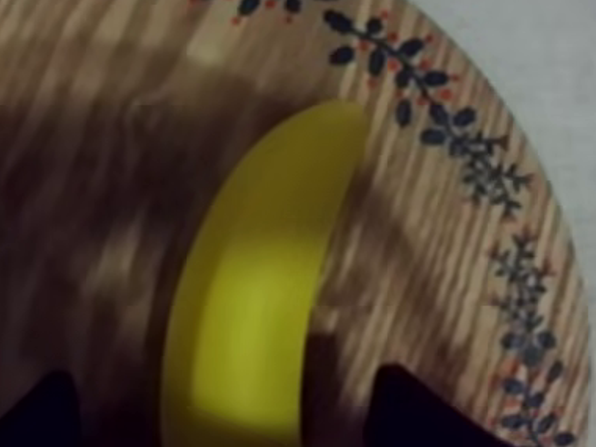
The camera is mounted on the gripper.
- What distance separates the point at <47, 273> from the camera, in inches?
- About 6.4 inches from the camera.
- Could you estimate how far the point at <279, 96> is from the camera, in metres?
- Estimated at 0.178 metres.
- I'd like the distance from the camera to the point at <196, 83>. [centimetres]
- I'd say 17.4 centimetres.
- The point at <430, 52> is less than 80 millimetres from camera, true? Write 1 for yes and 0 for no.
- 0
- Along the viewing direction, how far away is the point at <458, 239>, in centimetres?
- The depth is 18.5 centimetres.
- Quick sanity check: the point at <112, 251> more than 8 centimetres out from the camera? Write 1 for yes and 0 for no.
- 1
